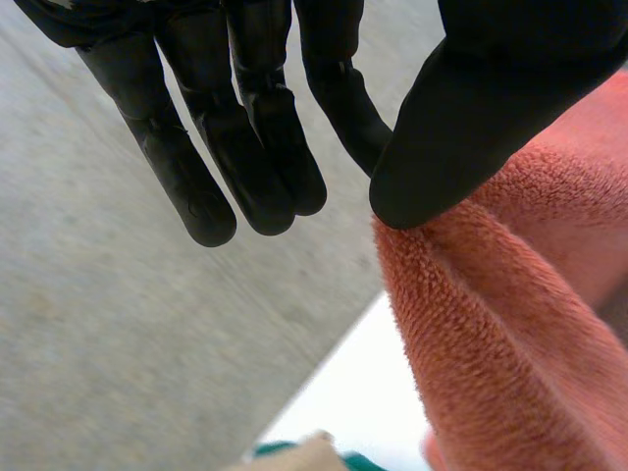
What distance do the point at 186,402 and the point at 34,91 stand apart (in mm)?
576

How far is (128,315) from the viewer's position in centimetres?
62.8

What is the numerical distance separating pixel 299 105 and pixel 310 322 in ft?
1.48

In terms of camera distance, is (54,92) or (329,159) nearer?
(54,92)

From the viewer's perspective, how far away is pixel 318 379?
68.7 centimetres

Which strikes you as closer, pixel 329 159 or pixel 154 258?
pixel 154 258

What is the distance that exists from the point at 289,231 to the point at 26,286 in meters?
0.44

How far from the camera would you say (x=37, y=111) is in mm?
630

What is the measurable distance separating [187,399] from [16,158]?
1.566 feet

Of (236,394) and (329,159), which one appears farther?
(329,159)

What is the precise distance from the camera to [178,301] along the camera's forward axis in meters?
0.66

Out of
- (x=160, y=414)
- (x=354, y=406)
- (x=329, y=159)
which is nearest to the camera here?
(x=354, y=406)

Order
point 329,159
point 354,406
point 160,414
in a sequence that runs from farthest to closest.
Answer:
point 329,159 > point 160,414 > point 354,406

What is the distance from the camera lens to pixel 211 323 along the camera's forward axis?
2.212ft

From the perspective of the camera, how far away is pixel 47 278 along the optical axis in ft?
1.95

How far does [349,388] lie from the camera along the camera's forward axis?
57.7 cm

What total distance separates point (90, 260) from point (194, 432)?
0.33 m

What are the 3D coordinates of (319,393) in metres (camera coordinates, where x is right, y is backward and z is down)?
(0.007, -0.639, 0.258)

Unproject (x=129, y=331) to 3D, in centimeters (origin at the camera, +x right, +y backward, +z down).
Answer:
(-30.3, -62.5, 15.1)

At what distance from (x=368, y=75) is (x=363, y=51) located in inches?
2.39

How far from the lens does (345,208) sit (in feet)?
2.67

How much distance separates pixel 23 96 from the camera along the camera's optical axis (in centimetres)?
62.6

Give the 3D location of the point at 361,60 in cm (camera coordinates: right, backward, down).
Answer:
(10.9, -89.9, -41.9)
